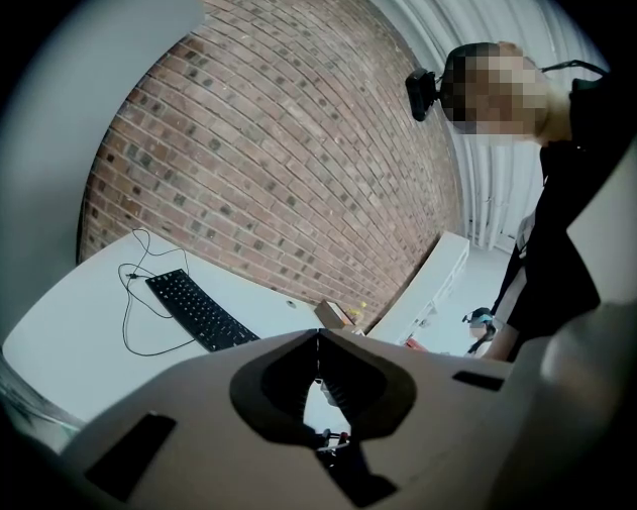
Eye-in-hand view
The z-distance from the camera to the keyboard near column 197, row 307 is 32.3 centimetres.
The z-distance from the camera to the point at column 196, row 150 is 38.5 centimetres.
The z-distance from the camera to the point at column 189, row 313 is 29.3 centimetres.
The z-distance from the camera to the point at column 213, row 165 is 43.5 centimetres.
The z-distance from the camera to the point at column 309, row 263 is 80.1 centimetres.
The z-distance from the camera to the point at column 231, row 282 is 56.7 centimetres.
